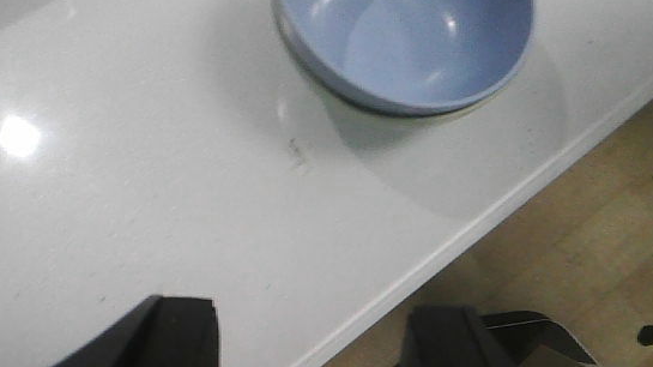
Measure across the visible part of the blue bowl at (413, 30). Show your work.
Actual size ≈ 12.5 cm
Opposite edges: (280, 30), (530, 30)
Apparent size = 530 - 280 = 250 px
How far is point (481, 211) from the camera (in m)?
0.333
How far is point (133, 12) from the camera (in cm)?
35.3
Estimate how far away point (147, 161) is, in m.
0.330
